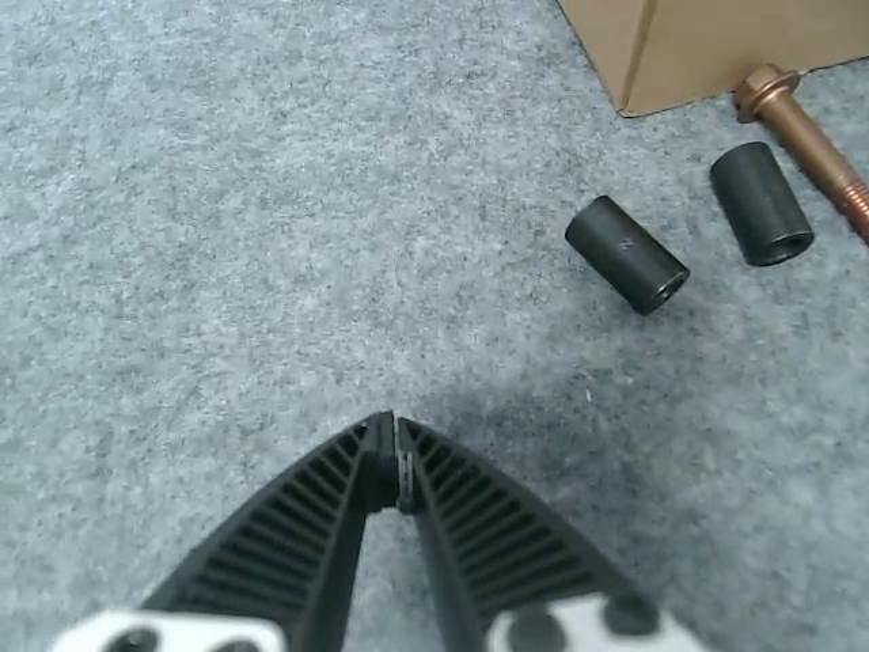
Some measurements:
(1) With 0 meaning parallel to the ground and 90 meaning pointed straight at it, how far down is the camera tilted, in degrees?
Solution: 65 degrees.
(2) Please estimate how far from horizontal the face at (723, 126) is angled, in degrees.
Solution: 0 degrees.
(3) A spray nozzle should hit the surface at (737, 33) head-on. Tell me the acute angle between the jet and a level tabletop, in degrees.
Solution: 1 degree.
